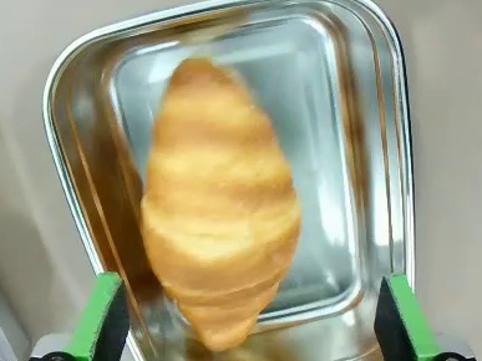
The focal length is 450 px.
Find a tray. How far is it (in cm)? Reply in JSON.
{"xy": [314, 49], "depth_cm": 19.8}
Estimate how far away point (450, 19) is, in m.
0.201
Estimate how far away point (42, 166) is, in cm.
21.0
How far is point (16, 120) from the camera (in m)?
0.201
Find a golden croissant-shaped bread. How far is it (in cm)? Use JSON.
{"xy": [219, 204], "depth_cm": 16.9}
